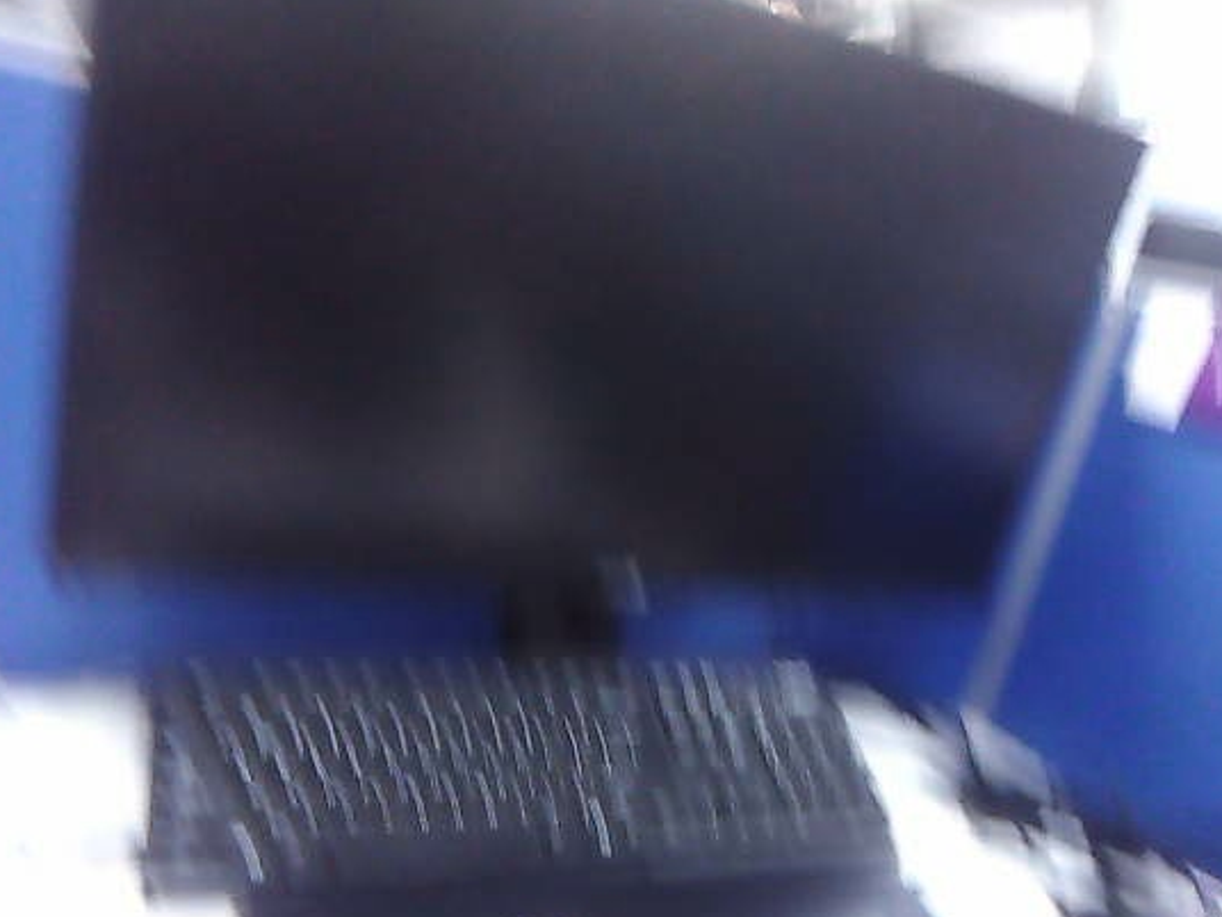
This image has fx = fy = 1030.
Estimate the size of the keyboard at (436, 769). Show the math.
Actual span ≈ 42.4 cm
Edge pixels: (153, 778), (857, 758)
Span in the image = √((857 - 153)² + (778 - 758)²) = 704 px
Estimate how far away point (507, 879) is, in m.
0.51
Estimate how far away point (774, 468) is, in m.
0.65
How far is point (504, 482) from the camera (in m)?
0.57
